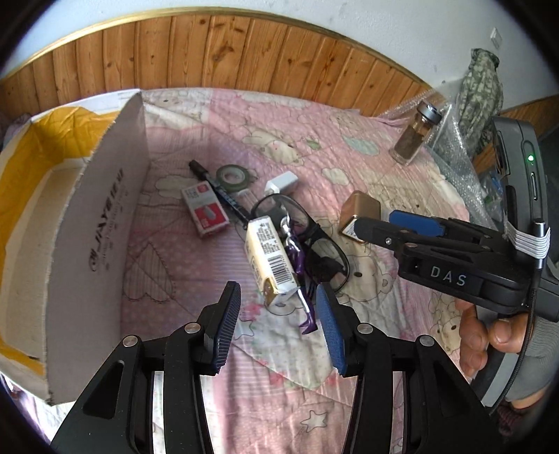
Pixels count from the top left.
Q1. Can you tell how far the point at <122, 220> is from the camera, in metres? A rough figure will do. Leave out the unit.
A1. 0.18

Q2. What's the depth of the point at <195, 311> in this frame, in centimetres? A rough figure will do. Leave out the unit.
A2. 19

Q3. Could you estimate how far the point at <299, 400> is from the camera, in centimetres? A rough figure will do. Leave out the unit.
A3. 16

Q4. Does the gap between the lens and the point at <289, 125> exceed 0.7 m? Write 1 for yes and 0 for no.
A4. 0

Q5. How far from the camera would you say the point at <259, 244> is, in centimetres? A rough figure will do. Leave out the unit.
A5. 19

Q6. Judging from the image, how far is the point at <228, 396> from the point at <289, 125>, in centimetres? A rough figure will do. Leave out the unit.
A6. 46

